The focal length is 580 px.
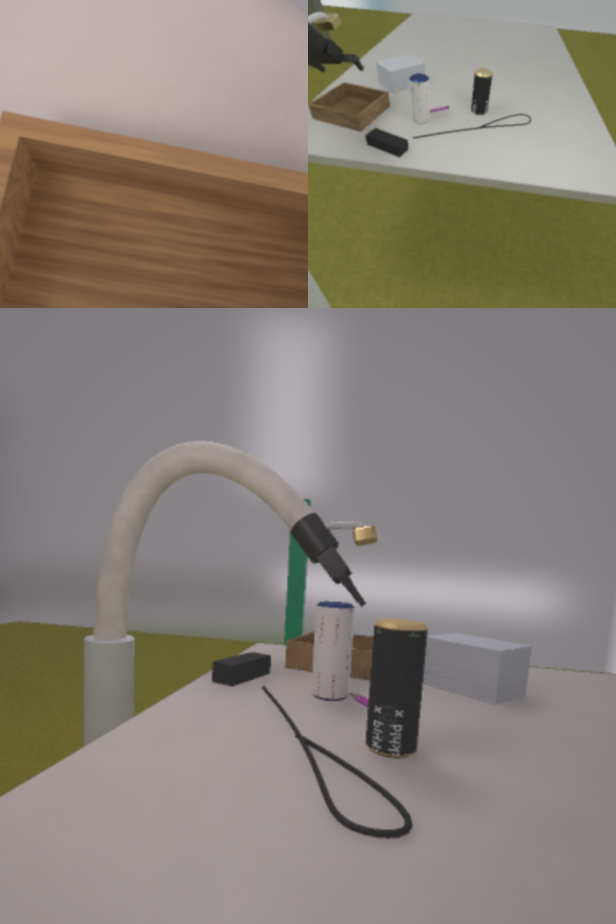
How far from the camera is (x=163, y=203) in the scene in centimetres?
22.8

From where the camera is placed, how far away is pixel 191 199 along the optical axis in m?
0.229

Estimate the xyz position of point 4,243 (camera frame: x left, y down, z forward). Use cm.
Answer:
(4.9, 3.0, 19.4)

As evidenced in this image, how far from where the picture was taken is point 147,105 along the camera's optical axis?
0.789ft

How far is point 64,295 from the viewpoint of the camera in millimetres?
217

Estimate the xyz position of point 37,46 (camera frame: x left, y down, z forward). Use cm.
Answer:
(4.8, -4.5, 24.3)

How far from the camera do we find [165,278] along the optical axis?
0.221m

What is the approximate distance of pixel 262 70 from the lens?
248 mm

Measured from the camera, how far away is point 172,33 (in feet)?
0.818

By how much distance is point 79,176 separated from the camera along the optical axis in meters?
0.227

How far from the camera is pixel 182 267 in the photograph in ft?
0.728
